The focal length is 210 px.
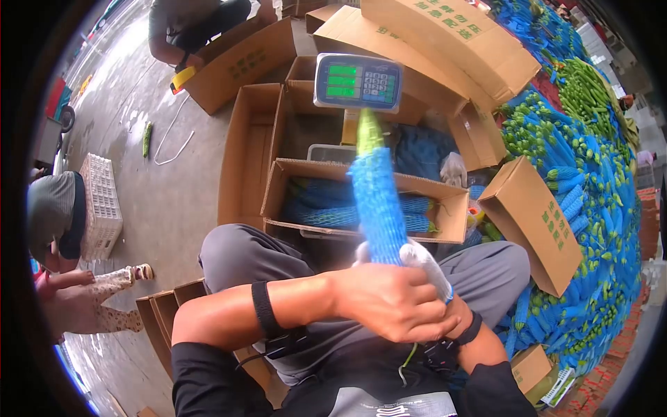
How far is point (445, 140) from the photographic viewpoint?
0.855m

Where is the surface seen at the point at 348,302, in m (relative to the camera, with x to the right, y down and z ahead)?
(-0.004, 0.103, 0.230)

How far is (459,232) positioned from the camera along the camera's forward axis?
56.8cm

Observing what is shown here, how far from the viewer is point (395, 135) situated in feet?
2.749

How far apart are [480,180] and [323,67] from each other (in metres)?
0.777

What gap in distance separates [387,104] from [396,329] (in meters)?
0.541

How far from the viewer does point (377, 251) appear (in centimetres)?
27.3

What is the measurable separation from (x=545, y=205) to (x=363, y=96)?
692mm

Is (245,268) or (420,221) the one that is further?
(420,221)

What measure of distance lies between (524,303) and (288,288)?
3.166 ft

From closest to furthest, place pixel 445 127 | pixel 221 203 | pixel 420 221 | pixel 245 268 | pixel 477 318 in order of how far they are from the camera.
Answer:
pixel 245 268
pixel 477 318
pixel 221 203
pixel 420 221
pixel 445 127

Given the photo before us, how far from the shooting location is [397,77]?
19.48 inches

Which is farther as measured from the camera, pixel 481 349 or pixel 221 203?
pixel 221 203

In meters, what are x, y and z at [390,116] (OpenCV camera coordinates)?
(0.161, -0.407, 0.834)

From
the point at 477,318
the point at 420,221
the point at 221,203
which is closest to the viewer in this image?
the point at 477,318

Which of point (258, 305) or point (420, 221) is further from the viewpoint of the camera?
point (420, 221)

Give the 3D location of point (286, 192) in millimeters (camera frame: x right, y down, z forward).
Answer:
(-208, -64, 648)

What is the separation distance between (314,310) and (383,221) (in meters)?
0.142

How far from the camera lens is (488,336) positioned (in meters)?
0.276

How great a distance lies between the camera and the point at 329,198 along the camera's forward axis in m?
0.628

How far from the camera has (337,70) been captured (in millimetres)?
482

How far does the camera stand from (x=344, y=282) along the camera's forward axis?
0.237 meters

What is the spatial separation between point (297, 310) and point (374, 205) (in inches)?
6.51
